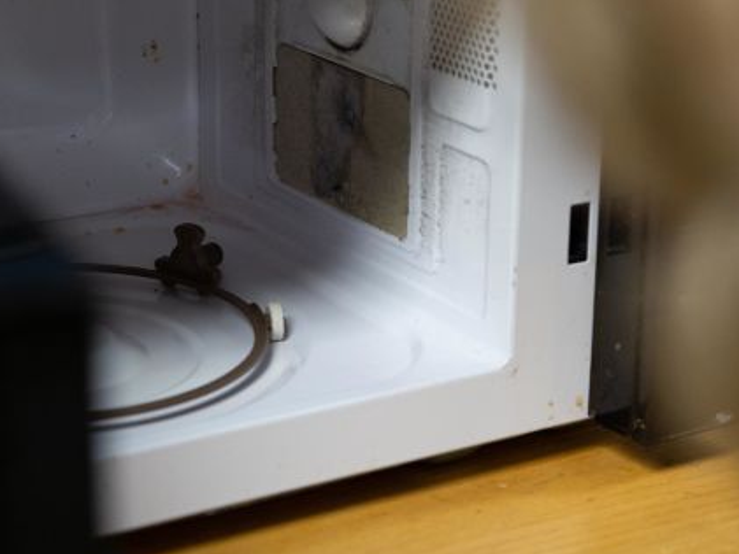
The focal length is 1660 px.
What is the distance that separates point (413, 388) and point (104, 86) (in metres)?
0.43

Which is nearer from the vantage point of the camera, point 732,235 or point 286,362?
point 732,235

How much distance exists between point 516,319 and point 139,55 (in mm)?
423

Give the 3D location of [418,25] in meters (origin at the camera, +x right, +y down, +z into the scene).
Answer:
(0.03, -0.15, 0.99)

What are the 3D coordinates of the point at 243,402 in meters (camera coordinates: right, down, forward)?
(-0.07, 0.07, 0.93)

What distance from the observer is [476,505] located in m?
0.96

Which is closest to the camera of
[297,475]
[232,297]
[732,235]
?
[732,235]

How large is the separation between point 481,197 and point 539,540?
0.65 ft

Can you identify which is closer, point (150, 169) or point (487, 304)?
point (487, 304)

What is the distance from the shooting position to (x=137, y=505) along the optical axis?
34.0 inches

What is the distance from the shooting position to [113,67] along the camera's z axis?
4.05ft

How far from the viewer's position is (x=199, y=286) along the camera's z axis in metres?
1.09

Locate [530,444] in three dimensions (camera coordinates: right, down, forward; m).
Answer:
(0.10, 0.10, 1.04)

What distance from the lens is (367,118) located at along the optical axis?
1.06 m

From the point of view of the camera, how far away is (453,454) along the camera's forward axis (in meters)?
1.01

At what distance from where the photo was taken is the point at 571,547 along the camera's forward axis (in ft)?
3.01

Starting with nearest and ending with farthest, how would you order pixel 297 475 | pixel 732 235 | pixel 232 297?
pixel 732 235 → pixel 297 475 → pixel 232 297

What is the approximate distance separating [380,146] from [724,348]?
767mm

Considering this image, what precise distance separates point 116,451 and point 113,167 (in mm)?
438

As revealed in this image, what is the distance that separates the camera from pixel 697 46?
27 centimetres

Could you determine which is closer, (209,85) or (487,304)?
(487,304)

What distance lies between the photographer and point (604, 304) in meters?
0.98

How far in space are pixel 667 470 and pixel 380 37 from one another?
12.5 inches
